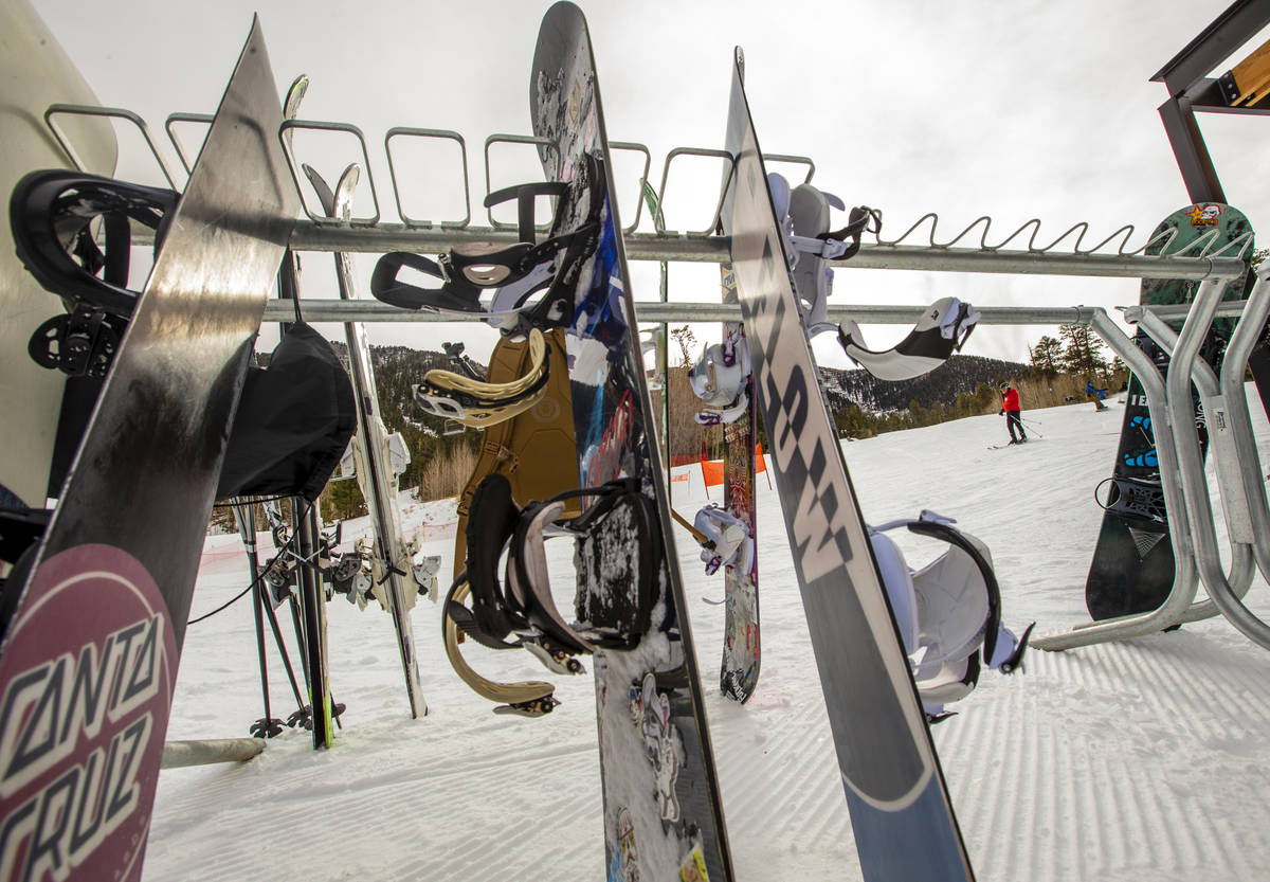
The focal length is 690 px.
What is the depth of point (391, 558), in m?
1.85
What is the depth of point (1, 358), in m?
0.87
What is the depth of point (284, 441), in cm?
83.7
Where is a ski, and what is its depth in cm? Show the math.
Position in the image: (305, 538)
Opposite edges: (294, 81), (315, 747)
Span in pixels = sqrt((315 - 294)^2 + (747 - 81)^2) = 666 px
True span ≈ 162.0 cm
Depth = focal length * true span / span in pixels = 690 * 162.0 / 666 = 167.8 cm
